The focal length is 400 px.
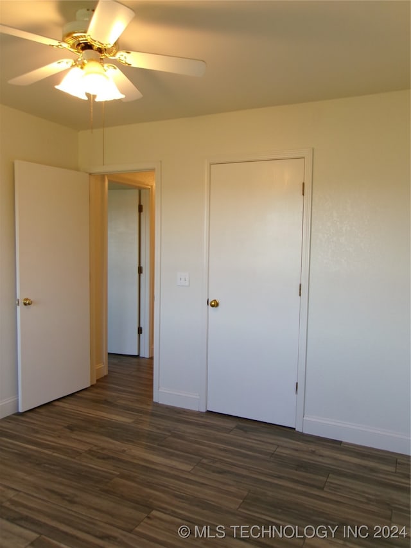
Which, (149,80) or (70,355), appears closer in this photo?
(149,80)

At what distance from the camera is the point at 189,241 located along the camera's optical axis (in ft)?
11.3

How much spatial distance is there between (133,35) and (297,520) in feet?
8.75

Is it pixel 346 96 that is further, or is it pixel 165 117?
pixel 165 117

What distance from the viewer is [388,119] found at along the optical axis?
9.05 feet

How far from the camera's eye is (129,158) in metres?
3.68

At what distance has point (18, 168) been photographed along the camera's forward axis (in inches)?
126

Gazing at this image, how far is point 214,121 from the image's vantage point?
3.31m

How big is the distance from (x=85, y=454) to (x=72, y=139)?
2822 millimetres

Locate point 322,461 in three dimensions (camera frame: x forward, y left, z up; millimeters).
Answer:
(2721, -798, -1276)

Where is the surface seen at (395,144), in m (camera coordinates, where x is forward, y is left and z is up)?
(2.75, -1.31, 0.89)

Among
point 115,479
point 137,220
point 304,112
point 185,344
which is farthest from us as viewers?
point 137,220

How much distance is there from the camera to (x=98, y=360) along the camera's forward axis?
430cm

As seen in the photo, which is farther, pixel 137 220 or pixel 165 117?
pixel 137 220

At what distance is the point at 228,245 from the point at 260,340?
0.82 m

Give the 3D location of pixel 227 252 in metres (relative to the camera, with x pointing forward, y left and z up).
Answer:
(3.32, -0.18, 0.18)

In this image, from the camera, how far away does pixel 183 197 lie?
3453 millimetres

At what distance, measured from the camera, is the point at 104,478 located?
248 cm

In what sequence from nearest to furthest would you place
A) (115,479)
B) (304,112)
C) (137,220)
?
(115,479), (304,112), (137,220)

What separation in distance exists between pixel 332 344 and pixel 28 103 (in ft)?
9.77

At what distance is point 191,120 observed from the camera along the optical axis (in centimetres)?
339

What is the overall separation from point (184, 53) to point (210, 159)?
116 centimetres

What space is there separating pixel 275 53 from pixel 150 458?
8.63 ft
